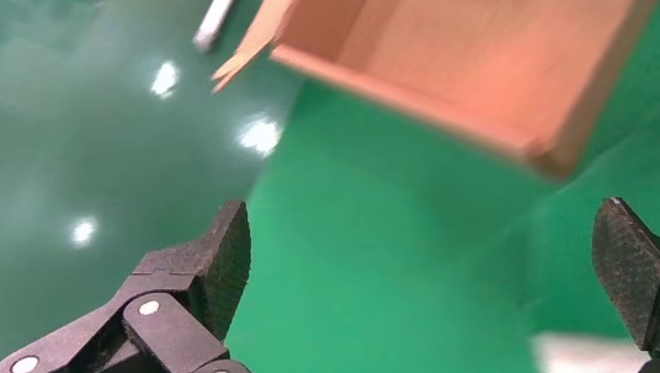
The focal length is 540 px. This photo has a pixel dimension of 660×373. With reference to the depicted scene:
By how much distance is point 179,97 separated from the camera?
6.107 feet

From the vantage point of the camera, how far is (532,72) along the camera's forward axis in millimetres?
275

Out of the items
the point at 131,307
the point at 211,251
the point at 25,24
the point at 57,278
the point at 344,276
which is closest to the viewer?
the point at 131,307

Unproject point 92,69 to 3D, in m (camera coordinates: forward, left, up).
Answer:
(2.214, 0.924, 0.461)

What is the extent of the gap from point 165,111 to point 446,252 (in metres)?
1.742

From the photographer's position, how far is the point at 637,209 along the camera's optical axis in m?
0.226

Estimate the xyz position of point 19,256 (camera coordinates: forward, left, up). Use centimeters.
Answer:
(221.8, 120.1, -27.4)

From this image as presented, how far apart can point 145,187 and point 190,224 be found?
267mm

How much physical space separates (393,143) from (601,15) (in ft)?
0.434

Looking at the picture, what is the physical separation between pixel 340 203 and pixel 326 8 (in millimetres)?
123

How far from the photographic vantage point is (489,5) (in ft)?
0.979

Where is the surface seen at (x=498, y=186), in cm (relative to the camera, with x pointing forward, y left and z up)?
(27.6, -8.9, 0.0)

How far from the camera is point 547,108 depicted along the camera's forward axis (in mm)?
266

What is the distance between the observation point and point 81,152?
2136 mm

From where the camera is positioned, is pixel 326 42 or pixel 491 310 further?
pixel 326 42

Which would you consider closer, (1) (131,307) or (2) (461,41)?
(1) (131,307)

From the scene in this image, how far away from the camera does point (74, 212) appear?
2.077 metres

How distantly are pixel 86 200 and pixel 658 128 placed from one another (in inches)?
82.17

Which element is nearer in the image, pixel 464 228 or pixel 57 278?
pixel 464 228

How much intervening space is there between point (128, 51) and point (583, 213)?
2.114 metres

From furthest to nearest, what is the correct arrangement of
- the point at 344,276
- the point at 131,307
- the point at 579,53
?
the point at 344,276 → the point at 579,53 → the point at 131,307

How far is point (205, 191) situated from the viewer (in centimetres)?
169.9

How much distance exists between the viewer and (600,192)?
23.3 centimetres
